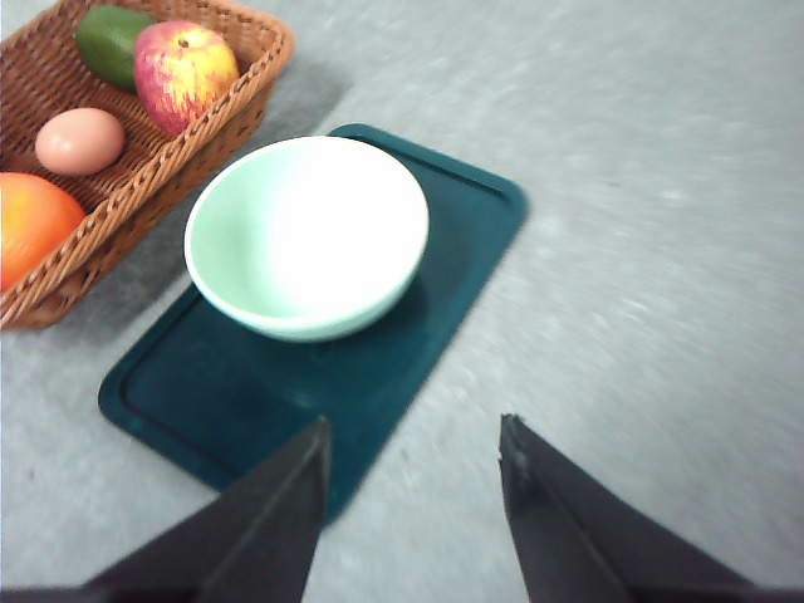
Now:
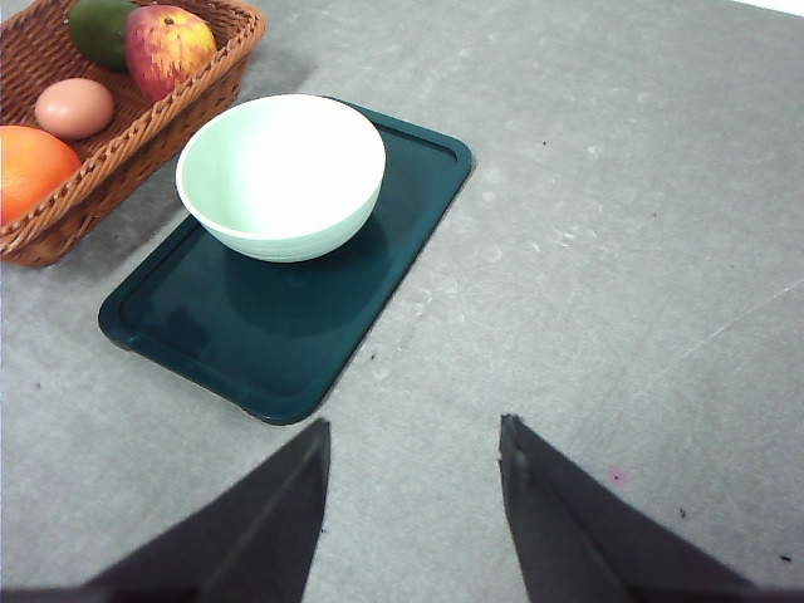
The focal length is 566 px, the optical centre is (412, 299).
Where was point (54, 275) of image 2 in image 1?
[54, 339]
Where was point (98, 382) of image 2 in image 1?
[96, 475]
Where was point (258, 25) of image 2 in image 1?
[285, 44]
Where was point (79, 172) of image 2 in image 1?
[76, 234]
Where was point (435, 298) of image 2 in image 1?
[479, 382]
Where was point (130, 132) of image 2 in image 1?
[135, 182]
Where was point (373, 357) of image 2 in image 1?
[405, 455]
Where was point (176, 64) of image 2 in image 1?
[191, 95]
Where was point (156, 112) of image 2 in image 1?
[166, 156]
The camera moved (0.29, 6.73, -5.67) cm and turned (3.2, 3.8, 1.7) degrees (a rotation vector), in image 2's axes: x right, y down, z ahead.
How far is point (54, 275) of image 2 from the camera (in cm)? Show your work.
In image 1: (54, 339)
Lens distortion: small
Without the rotation = (54, 339) rotated by (-3.2, -3.8, -1.7) degrees = (-2, 385)
Disparity in y = 385 - 275 = 110 px
Pixels from centre = 385 - 299 = 86 px
Depth = (focal length · move down - pixels from centre · move ahead) / disparity = (566 · 6.73 - 86 · (-5.67)) / 110 = (3809.18 - (-487.62)) / 110 = 4296.8 / 110 = 39.1 cm
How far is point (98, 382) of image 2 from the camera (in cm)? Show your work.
In image 1: (96, 475)
Lens distortion: small
Without the rotation = (96, 475) rotated by (-3.2, -3.8, -1.7) degrees = (44, 529)
Disparity in y = 529 - 382 = 147 px
Pixels from centre = 529 - 299 = 230 px
Depth = (focal length · move down - pixels from centre · move ahead) / disparity = (566 · 6.73 - 230 · (-5.67)) / 147 = (3809.18 - (-1304.1)) / 147 = 5113.28 / 147 = 34.8 cm
